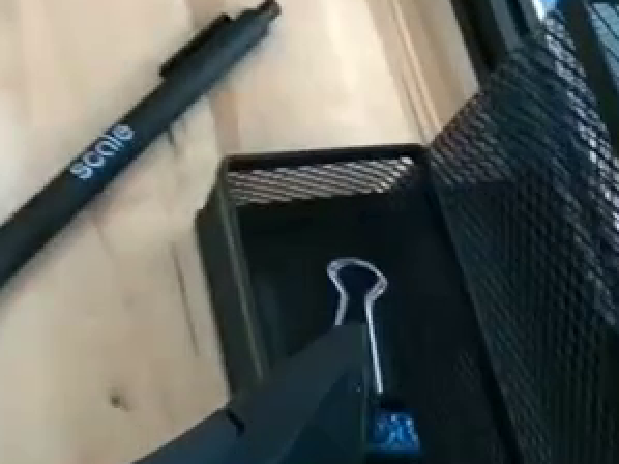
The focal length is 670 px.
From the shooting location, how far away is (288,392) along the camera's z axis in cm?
8.0

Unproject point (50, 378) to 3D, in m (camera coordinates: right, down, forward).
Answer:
(-0.056, 0.032, 0.160)

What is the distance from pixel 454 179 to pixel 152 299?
79 mm

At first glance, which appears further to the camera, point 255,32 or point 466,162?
point 255,32

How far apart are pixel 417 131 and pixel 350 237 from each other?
0.164 feet

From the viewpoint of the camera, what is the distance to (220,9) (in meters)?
0.21

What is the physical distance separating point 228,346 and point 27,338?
0.04 m

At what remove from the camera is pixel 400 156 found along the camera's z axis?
170 mm

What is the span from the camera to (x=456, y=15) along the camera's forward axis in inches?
9.50

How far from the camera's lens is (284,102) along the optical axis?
0.673 feet

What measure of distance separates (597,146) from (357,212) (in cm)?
8.5

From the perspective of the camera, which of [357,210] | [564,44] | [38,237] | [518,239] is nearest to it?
[564,44]

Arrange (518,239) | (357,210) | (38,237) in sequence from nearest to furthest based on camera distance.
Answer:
(518,239) → (38,237) → (357,210)

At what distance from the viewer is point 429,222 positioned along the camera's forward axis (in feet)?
0.57

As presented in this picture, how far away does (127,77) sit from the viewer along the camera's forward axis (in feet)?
0.63

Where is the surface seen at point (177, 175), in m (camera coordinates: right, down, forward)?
(-0.034, -0.015, 0.187)

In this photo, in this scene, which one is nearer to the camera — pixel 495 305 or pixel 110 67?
pixel 495 305

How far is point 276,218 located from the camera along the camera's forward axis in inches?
7.23

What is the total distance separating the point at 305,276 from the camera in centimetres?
18.1

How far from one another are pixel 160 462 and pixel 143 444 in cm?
10.1

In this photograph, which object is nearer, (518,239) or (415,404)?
(518,239)

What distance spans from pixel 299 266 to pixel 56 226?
0.06m

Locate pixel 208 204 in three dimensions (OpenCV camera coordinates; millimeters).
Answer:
(-23, -7, 169)
